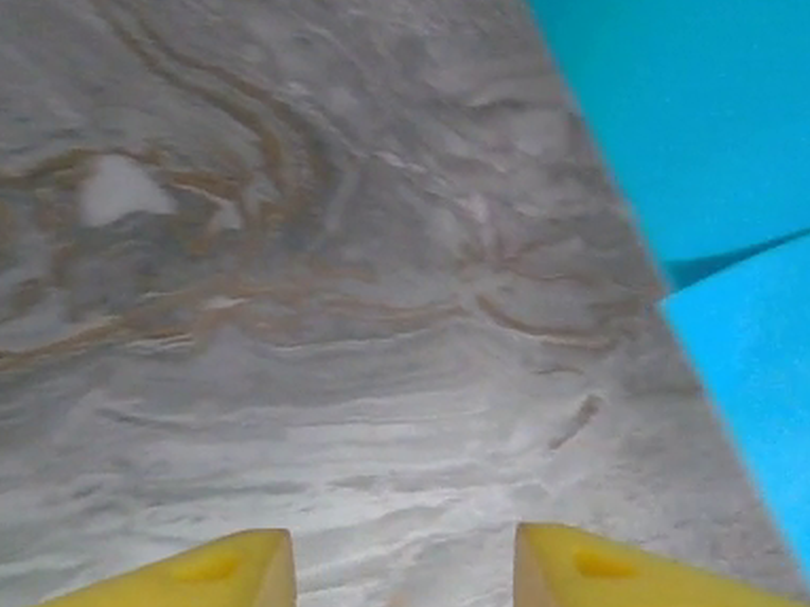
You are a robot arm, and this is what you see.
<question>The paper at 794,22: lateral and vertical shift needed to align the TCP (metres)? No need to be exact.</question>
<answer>0.09 meters to the right, then 0.04 meters up</answer>
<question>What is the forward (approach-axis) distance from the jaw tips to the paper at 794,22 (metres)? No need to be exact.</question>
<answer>0.14 meters</answer>
